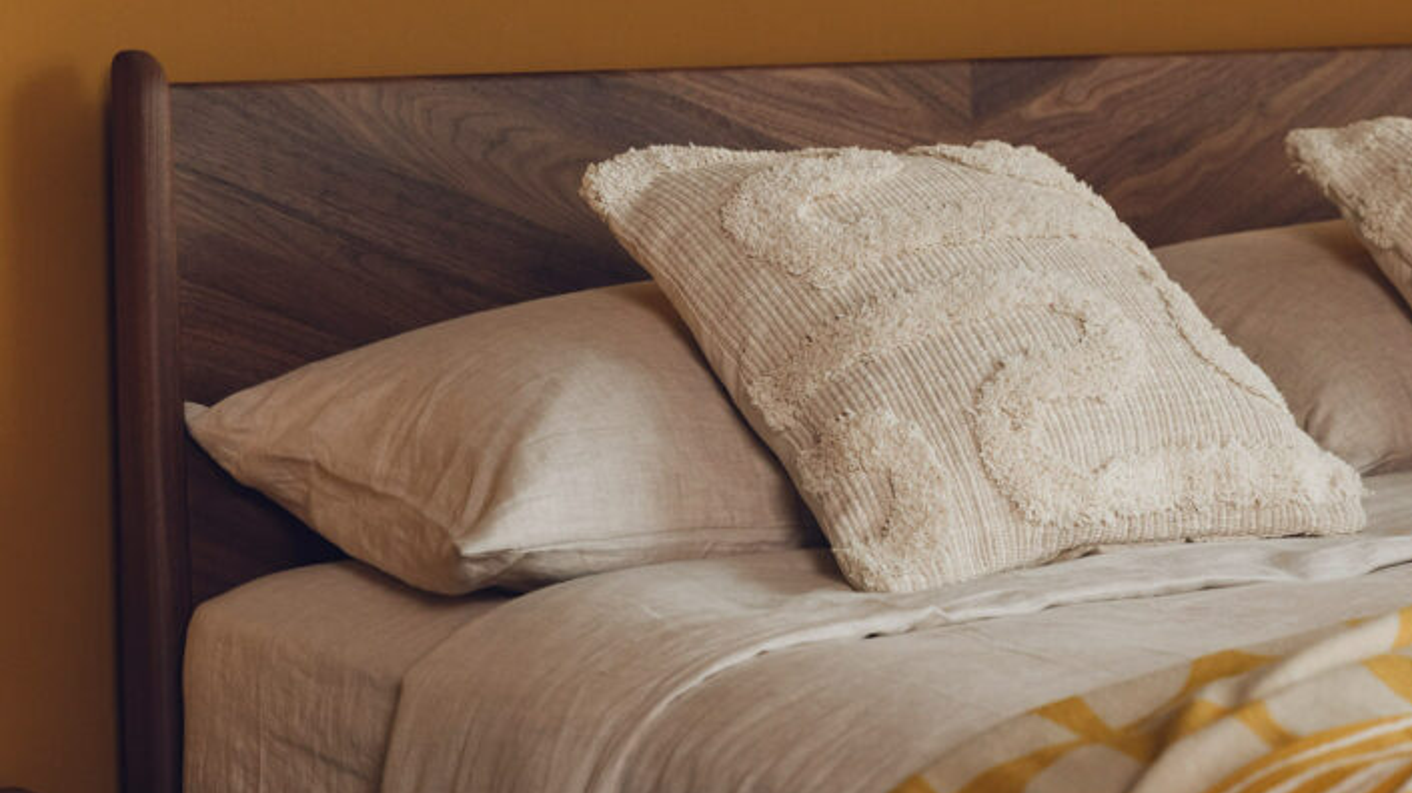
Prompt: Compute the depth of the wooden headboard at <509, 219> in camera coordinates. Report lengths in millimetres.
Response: 2860 mm

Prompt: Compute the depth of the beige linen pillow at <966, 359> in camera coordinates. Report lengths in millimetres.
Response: 2438 mm

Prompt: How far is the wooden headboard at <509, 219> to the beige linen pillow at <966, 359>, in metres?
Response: 0.610 m

